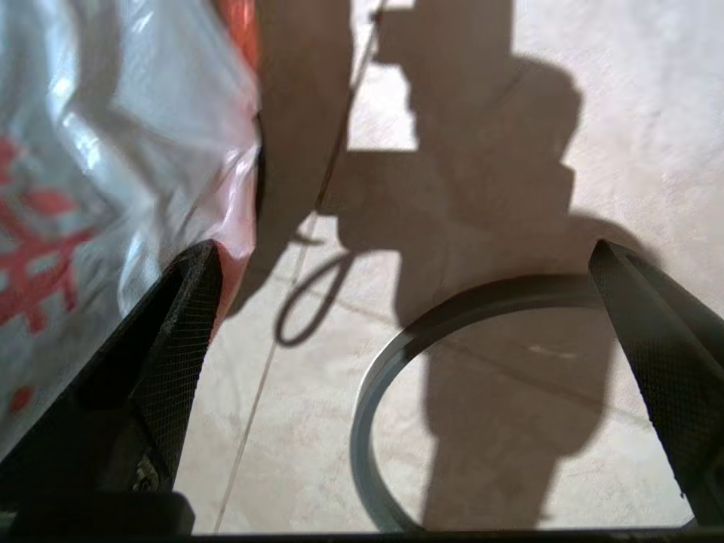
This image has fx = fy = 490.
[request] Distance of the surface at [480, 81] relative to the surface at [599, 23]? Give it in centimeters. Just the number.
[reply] 5.9
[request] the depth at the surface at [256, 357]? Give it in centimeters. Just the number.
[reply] 33.2
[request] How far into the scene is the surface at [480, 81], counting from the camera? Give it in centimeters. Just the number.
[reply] 24.3
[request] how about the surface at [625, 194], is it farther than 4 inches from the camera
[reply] Yes
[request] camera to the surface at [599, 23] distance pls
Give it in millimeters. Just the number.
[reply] 224
